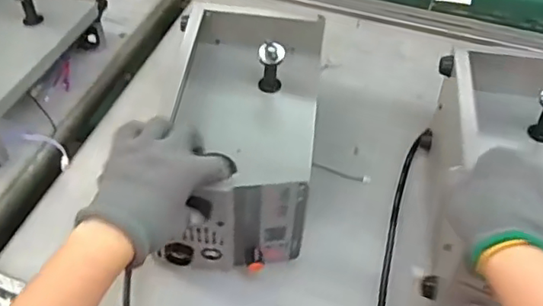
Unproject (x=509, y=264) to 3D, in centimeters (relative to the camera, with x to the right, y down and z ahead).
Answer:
(16.2, 7.5, 40.0)

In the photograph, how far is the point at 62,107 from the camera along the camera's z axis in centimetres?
81.0

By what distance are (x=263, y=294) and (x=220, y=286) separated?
0.05 m

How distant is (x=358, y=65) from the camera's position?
865mm

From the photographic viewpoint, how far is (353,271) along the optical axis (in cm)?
65.0

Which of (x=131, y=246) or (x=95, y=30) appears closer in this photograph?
(x=131, y=246)

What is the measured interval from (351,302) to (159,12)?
608 millimetres

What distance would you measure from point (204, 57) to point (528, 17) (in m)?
0.57

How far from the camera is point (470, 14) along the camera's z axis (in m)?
0.95

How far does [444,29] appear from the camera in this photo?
3.037 ft

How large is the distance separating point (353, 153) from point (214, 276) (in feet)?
0.81

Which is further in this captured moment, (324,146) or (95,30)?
(95,30)

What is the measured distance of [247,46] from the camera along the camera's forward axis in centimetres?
74.8

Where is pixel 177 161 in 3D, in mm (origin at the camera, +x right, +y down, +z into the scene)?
(-78, 7, 473)

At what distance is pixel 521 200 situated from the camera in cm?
45.4

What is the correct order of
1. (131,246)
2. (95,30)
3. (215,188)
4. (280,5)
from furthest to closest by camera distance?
(280,5)
(95,30)
(215,188)
(131,246)

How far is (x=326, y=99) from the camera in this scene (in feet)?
2.69

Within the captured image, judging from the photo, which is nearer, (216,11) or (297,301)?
(297,301)

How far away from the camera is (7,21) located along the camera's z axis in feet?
2.63

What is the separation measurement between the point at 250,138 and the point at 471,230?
0.36m

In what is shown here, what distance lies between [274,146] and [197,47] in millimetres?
165

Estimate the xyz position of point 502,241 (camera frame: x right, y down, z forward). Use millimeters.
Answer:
(164, 63, 417)

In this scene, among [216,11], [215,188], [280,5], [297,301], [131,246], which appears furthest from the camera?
[280,5]
